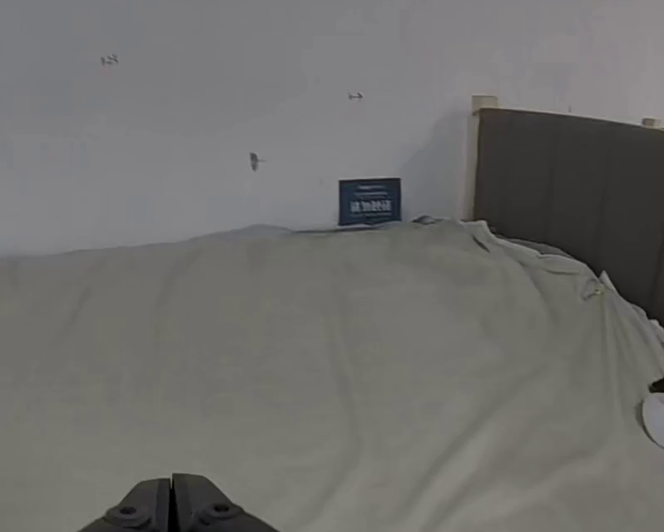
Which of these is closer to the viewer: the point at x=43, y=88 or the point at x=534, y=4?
The point at x=43, y=88.
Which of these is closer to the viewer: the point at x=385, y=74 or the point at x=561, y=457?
The point at x=561, y=457.
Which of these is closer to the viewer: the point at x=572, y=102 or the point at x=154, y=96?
The point at x=154, y=96.
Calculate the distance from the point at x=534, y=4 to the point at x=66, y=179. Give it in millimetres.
About 1419 mm.
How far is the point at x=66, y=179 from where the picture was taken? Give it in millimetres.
About 1026 mm.
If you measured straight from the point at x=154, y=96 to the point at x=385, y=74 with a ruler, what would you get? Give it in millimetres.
About 592 mm.
